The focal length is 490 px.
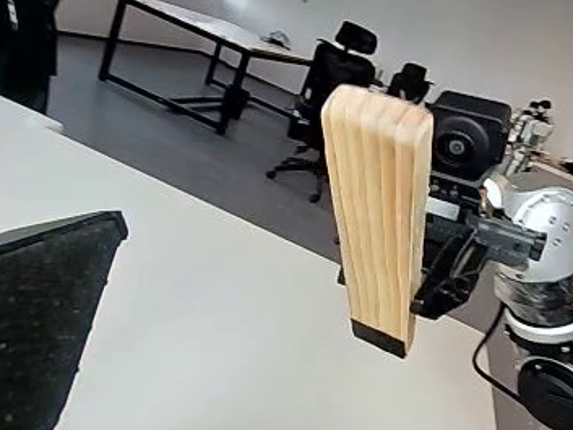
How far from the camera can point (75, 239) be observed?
0.283ft

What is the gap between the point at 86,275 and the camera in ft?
0.294

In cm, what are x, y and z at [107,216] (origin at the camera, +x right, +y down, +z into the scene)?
(-3.3, 0.0, 9.8)

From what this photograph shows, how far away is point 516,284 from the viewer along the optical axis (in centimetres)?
36.1

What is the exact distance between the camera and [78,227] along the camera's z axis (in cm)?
8.9

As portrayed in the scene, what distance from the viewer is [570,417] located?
1.231ft

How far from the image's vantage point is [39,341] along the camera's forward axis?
7.7 cm

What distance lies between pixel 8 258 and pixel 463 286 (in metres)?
0.219

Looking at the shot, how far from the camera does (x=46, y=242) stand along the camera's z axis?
0.079 m

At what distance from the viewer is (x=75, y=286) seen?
3.39 inches

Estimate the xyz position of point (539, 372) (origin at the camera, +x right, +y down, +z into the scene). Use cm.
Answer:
(20.5, 12.8, 38.5)

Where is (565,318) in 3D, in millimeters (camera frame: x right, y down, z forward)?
(216, 81, 364)

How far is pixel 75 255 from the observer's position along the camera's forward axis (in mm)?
86
